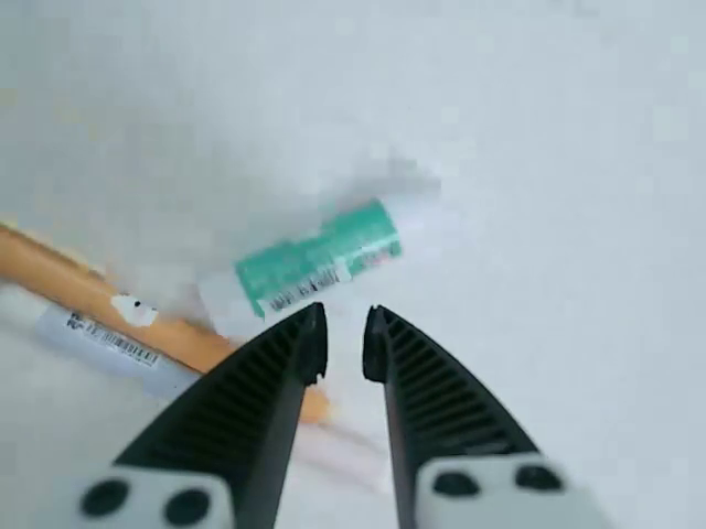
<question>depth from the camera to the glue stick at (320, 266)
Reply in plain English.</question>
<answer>The glue stick at (320, 266) has a depth from the camera of 168 millimetres.</answer>
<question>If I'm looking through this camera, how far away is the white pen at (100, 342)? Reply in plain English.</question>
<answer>From the lens, the white pen at (100, 342) is about 162 millimetres away.</answer>
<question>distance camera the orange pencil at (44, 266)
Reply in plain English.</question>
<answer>The camera is separated from the orange pencil at (44, 266) by 152 millimetres.</answer>
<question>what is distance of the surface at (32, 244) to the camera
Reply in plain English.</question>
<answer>The depth at the surface at (32, 244) is 154 millimetres.</answer>
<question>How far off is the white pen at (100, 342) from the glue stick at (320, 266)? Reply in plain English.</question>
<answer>Between the glue stick at (320, 266) and the white pen at (100, 342), the distance is 75 millimetres.</answer>
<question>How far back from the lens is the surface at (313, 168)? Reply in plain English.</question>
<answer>From the lens, the surface at (313, 168) is about 169 millimetres away.</answer>
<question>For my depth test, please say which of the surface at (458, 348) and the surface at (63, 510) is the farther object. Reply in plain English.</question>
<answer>Comparing the surface at (63, 510) and the surface at (458, 348), the more distant object is the surface at (458, 348).</answer>
